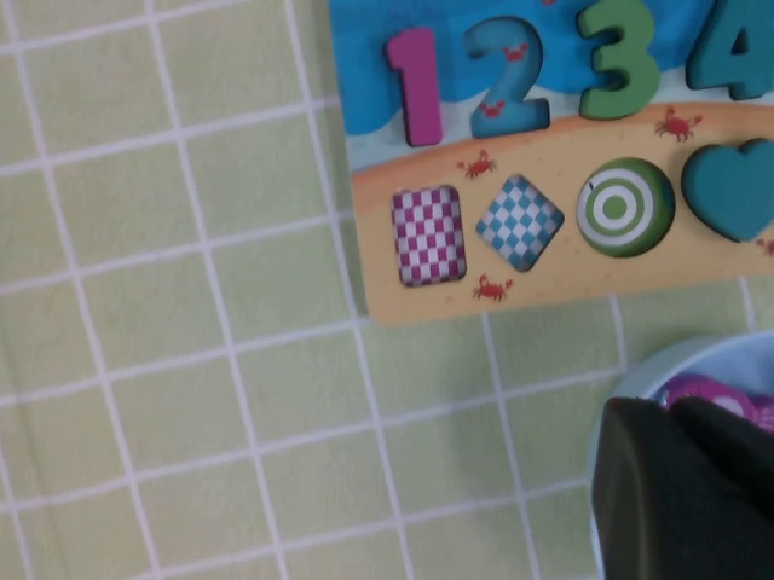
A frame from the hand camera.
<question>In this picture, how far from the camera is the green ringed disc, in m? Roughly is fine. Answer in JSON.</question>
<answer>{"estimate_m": 0.26}</answer>
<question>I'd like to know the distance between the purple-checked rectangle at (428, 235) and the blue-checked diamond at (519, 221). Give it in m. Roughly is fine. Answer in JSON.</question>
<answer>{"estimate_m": 0.03}</answer>
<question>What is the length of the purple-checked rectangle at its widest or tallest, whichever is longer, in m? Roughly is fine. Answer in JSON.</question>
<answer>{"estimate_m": 0.03}</answer>
